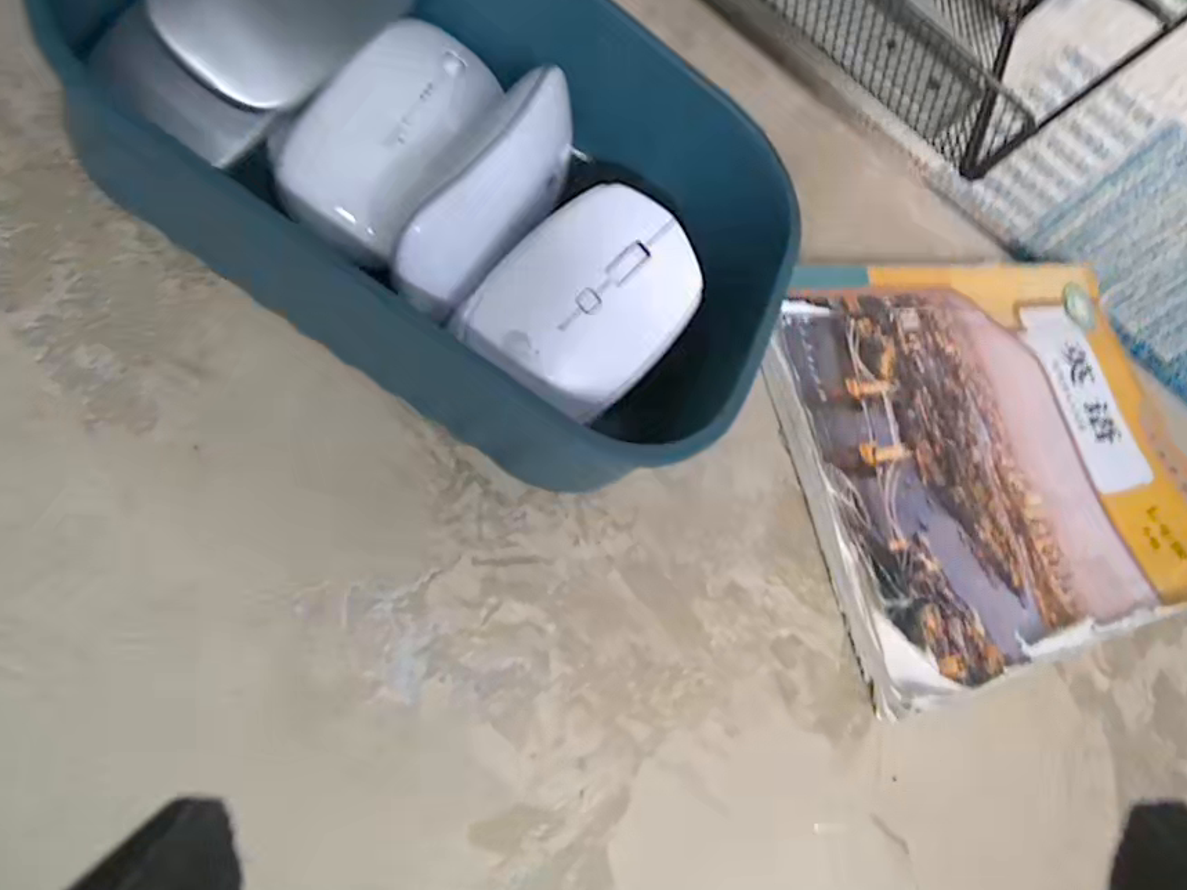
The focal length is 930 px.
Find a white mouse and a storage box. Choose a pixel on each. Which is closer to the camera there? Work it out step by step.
White mouse: pixel (586, 299), depth: about 30.9 cm
Storage box: pixel (661, 126), depth: about 38.4 cm
Compare the depths: 30.9 < 38.4
Closer to the camera: white mouse
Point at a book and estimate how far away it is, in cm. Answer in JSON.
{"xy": [1020, 524], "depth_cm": 42.2}
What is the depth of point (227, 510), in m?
0.273
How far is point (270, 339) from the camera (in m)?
0.305
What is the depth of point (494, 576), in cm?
30.5
